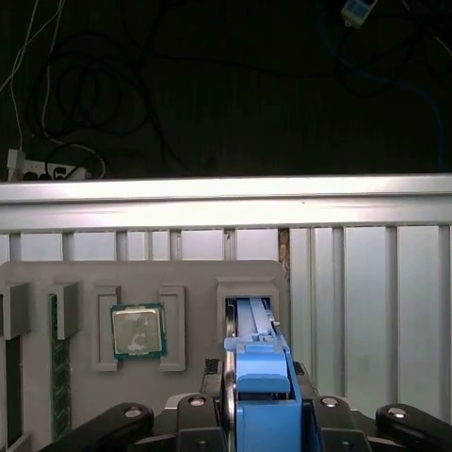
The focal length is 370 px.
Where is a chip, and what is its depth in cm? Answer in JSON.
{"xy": [138, 331], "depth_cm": 25.6}
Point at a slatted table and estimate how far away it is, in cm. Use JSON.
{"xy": [404, 300], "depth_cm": 27.8}
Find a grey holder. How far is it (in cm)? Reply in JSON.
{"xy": [197, 283], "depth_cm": 26.8}
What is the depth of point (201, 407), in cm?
10.6
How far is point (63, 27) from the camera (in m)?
1.106
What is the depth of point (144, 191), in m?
0.275
